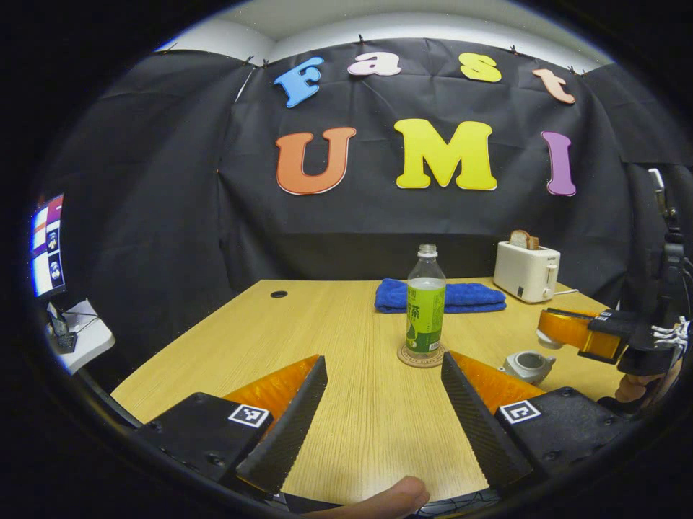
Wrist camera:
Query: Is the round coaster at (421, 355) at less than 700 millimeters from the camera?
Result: yes
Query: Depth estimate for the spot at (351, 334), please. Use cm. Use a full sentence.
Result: The range from the camera to the spot at (351, 334) is 42.4 centimeters.
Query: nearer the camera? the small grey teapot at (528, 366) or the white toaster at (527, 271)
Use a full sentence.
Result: The small grey teapot at (528, 366) and the white toaster at (527, 271) differ in depth, and the closer of them is the small grey teapot.
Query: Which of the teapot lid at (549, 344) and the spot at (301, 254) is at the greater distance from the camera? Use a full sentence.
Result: Of the teapot lid at (549, 344) and the spot at (301, 254), the one with the larger depth is the spot at (301, 254).
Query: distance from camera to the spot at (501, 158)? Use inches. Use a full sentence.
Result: Seen from the camera, the spot at (501, 158) lies at a depth of 23.0 inches.
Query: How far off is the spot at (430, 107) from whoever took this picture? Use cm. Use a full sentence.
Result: From where the picture was taken, the spot at (430, 107) is about 57.6 centimeters away.
